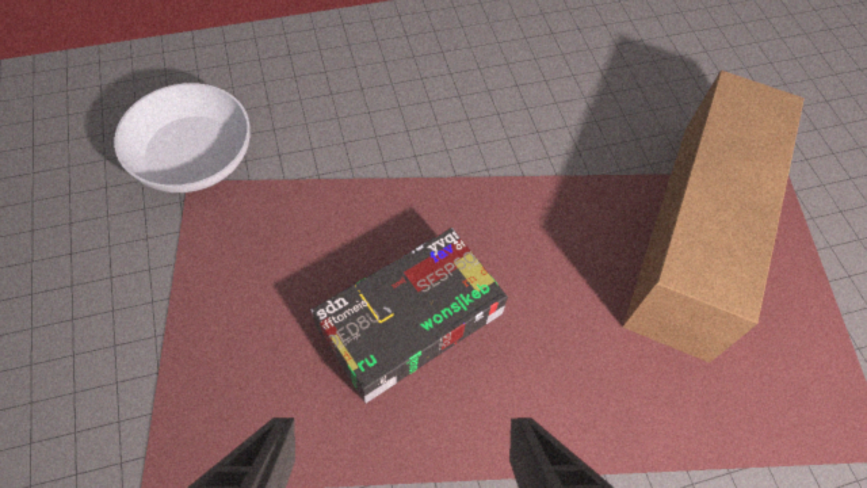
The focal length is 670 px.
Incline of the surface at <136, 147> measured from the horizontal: 48 degrees
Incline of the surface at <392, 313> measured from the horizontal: 0 degrees
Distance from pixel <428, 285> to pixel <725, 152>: 9 inches
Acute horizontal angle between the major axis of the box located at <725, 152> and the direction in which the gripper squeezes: 66 degrees
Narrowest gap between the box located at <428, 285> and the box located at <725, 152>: 3 inches
